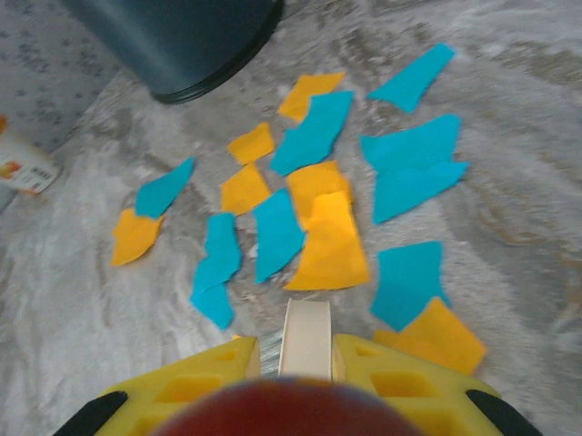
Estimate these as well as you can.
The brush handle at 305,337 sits 0.094 meters from the camera.
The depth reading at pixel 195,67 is 0.419 meters.
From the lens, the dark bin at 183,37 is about 0.391 meters away.
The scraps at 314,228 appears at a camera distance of 0.264 meters.
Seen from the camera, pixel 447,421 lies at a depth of 0.058 meters.
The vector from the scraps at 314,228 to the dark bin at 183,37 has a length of 0.280 meters.
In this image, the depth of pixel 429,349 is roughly 0.189 meters.
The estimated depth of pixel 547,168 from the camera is 0.206 meters.
